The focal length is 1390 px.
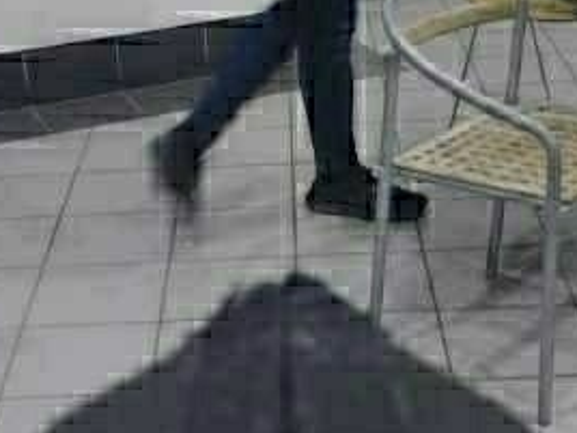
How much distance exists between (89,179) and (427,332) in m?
1.084

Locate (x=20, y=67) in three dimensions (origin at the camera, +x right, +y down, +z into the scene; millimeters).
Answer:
(-706, -391, 3707)

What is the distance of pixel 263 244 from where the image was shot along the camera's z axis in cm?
291.6

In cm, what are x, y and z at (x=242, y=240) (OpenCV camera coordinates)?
(-9.8, 5.1, 294.5)

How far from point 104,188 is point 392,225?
27.88 inches

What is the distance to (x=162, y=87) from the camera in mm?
3836

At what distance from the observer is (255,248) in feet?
9.496

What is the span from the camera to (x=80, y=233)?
301.8 cm

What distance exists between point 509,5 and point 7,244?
118.6 cm

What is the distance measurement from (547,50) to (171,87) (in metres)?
1.050

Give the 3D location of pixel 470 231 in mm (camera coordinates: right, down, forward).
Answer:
(381, 33, 2918)

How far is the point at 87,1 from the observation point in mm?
3704

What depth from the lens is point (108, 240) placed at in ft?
9.792

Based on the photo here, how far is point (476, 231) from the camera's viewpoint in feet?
9.568

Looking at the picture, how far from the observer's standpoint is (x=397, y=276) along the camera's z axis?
2744 millimetres

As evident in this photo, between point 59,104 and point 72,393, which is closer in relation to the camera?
point 72,393

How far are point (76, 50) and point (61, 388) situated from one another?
4.935 feet

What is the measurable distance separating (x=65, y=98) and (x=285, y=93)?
59.0cm

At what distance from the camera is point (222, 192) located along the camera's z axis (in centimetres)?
317.1
